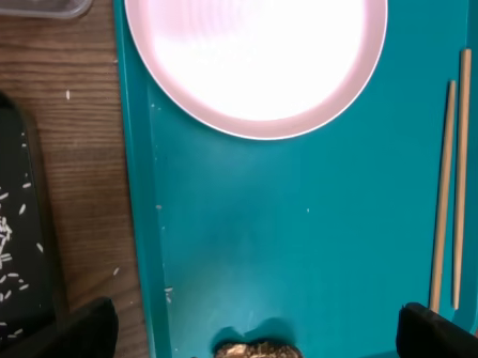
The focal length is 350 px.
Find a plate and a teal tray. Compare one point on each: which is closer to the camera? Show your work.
Plate: at (261, 63), depth ≈ 25.9 cm
Teal tray: at (284, 224), depth ≈ 28.5 cm
Depths: 25.9 < 28.5
Closer: plate
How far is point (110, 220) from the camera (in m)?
0.256
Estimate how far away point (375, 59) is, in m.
0.262
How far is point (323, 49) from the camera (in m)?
0.268
